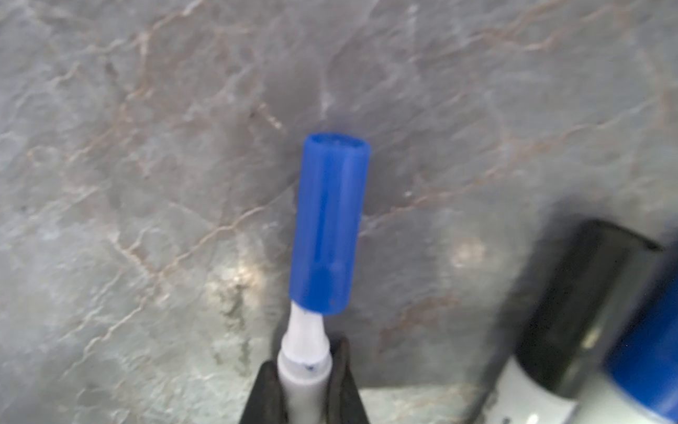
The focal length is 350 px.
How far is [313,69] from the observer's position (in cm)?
7.0

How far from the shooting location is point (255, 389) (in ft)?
0.26

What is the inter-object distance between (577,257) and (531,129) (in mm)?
26

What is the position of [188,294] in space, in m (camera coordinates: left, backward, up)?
(0.041, -0.093, -0.020)

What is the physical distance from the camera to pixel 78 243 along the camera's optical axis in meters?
0.09

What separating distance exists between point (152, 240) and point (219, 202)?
0.072 ft

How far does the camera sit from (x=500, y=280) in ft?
0.29

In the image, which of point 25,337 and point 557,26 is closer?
point 557,26

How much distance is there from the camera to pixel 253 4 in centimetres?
6.5

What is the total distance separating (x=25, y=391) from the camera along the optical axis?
111 millimetres

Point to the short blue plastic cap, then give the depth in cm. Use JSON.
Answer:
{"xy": [328, 226], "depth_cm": 7.0}

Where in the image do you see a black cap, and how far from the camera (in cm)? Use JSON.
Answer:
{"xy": [580, 302], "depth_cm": 7.9}

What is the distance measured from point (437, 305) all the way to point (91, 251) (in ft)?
0.30

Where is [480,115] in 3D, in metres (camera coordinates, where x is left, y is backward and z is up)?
(-0.028, -0.073, 0.018)

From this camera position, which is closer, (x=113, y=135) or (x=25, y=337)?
(x=113, y=135)

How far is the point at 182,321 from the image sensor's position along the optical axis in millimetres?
96

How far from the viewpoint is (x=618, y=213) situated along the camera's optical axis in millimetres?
81

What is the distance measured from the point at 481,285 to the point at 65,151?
104mm
